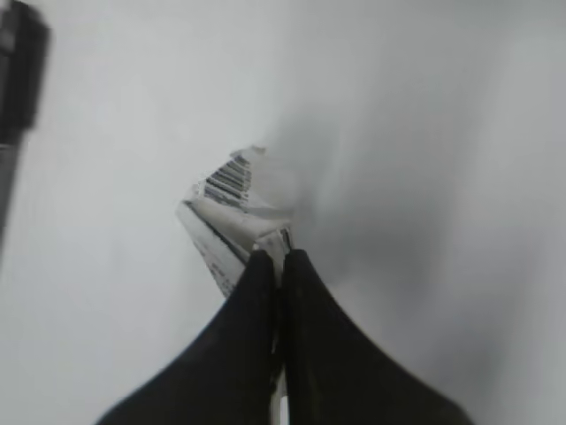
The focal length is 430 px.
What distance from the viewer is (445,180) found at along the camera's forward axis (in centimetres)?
16.9

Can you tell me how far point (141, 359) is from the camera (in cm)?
17.5

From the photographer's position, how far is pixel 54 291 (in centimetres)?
16.4

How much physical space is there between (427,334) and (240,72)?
131mm

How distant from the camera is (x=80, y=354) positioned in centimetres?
17.2

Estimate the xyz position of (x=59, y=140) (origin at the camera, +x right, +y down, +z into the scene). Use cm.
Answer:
(-7.7, -1.9, 15.0)

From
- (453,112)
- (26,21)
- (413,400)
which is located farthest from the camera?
(453,112)

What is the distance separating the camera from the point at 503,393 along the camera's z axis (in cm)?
19.5

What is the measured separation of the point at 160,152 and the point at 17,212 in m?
0.055

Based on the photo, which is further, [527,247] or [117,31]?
[527,247]

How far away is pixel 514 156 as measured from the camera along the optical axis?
16.9cm

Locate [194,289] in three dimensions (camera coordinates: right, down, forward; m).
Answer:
(-0.035, 0.036, 0.170)

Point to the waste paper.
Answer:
(233,218)

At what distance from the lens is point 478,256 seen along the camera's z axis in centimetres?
17.8

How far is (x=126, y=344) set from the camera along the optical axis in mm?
173

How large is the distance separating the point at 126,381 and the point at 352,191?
0.118 metres

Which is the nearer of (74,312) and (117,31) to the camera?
(117,31)

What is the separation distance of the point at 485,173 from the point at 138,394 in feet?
0.494
